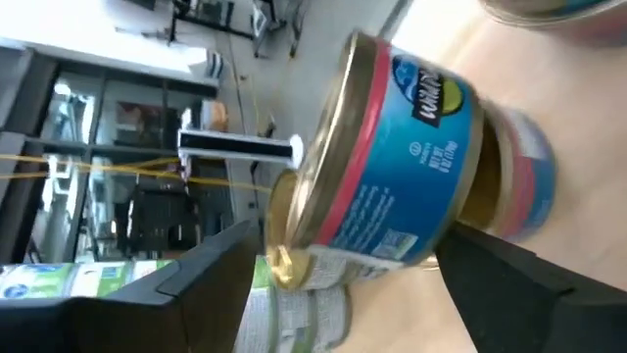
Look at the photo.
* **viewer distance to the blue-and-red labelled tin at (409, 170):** 8.0 centimetres
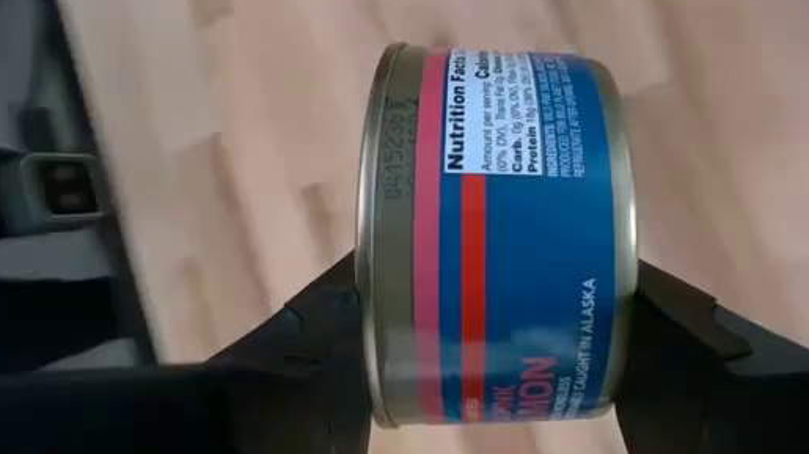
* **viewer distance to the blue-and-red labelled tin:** 8.0 centimetres
